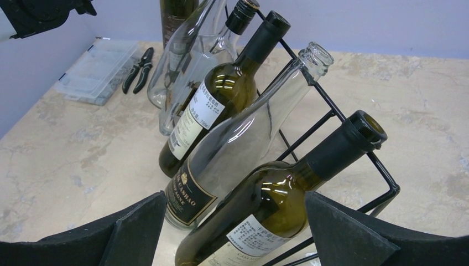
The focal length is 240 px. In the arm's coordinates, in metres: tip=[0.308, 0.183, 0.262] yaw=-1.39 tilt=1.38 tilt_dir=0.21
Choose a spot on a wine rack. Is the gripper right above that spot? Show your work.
Wine rack: at (375, 206)
Going straight down, the gripper lands at: (252, 232)
Offset right in the image ≈ 0.097 m
Offset up in the image ≈ 0.005 m
Image right, in the arm's axes = (cos(yaw), sin(yaw)) = (cos(-1.39), sin(-1.39)) = (0.180, -0.984)
Image up, in the arm's axes = (-sin(yaw), cos(yaw)) = (0.984, 0.180)
Move = offset right * image right + offset up * image up = 0.097 * (0.180, -0.984) + 0.005 * (0.984, 0.180) = (0.022, -0.095) m
Target = tip + move = (0.308, 0.183) + (0.022, -0.095) = (0.330, 0.088) m
Length of the move = sqrt(0.022^2 + (-0.095)^2) = 0.098 m
Lined up (within 0.02 m)? 0.098 >= 0.02, so no
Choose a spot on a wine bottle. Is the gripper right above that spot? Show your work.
Wine bottle: at (225, 92)
Going straight down, the gripper lands at: (252, 232)
Offset right in the image ≈ -0.024 m
Offset up in the image ≈ 0.167 m
Image right, in the arm's axes = (cos(yaw), sin(yaw)) = (cos(-1.39), sin(-1.39)) = (0.180, -0.984)
Image up, in the arm's axes = (-sin(yaw), cos(yaw)) = (0.984, 0.180)
Move = offset right * image right + offset up * image up = -0.024 * (0.180, -0.984) + 0.167 * (0.984, 0.180) = (0.160, 0.054) m
Target = tip + move = (0.308, 0.183) + (0.160, 0.054) = (0.468, 0.237) m
Length of the move = sqrt(0.160^2 + 0.054^2) = 0.169 m
Lined up (within 0.02 m)? 0.169 >= 0.02, so no
